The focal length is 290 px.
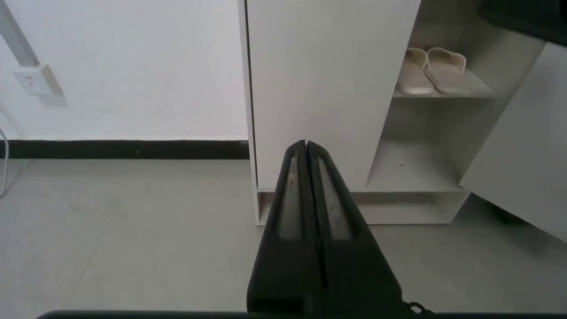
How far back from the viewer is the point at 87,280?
0.595 m

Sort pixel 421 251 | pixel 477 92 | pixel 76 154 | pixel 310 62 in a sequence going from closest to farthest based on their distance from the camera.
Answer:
pixel 310 62
pixel 477 92
pixel 421 251
pixel 76 154

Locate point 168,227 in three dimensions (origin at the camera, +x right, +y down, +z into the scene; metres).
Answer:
(-0.267, 0.155, 0.690)

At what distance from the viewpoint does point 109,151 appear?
2.701 ft

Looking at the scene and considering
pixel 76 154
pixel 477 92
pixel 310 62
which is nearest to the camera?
pixel 310 62

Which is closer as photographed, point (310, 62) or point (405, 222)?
point (310, 62)

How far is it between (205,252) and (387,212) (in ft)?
1.445

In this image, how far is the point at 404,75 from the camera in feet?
1.785

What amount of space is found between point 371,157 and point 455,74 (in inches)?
9.00

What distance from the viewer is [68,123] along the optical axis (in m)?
0.771

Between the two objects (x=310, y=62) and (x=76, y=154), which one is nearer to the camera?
(x=310, y=62)

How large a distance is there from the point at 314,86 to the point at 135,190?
57.3cm

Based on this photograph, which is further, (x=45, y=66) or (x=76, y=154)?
(x=76, y=154)

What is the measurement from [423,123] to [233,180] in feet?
1.738

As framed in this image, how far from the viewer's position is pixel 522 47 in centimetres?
47.4

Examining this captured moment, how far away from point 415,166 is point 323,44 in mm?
405

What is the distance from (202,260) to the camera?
63.0 cm

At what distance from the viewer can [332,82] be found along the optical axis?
44.2cm

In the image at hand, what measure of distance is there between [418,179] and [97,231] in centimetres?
74.5

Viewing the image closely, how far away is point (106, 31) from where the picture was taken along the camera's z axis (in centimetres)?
62.3

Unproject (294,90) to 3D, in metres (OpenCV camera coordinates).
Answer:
(0.020, -0.109, 0.445)

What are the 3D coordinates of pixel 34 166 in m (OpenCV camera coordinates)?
(-0.705, 0.012, 0.828)

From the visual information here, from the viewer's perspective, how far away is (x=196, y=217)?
2.336 feet
